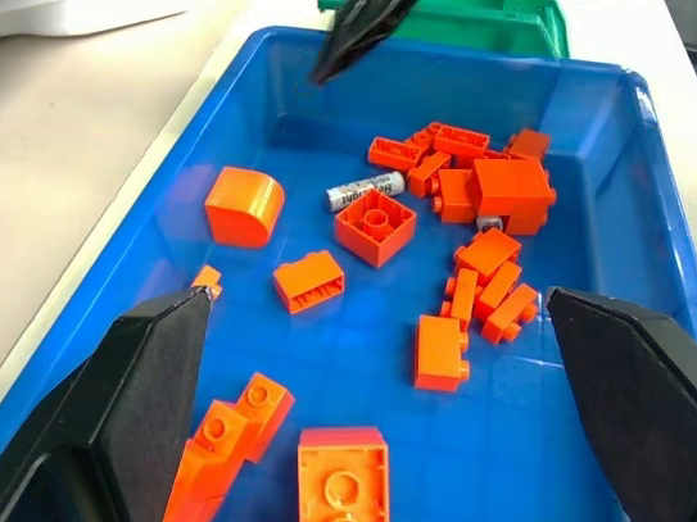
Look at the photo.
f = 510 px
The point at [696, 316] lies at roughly 18.0 cm from the camera.
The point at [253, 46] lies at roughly 29.9 cm from the camera.
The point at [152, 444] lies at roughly 7.2 cm from the camera.
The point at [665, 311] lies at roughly 19.4 cm from the camera.
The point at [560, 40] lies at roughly 35.1 cm from the camera.
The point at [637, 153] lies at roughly 25.3 cm from the camera.
